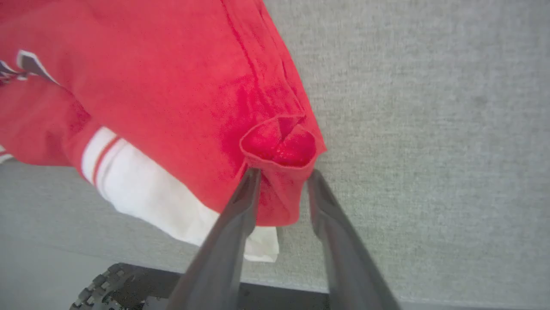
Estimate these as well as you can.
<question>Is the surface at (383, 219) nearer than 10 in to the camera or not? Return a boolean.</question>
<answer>True</answer>
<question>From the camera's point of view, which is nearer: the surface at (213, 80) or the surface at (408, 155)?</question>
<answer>surface at (408, 155)</answer>
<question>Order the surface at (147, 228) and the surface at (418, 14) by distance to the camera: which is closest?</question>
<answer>surface at (418, 14)</answer>
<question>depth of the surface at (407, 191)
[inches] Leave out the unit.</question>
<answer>4.1</answer>
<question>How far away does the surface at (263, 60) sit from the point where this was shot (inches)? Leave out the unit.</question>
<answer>4.7</answer>
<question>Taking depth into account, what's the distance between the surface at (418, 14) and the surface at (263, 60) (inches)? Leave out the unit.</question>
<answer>3.1</answer>
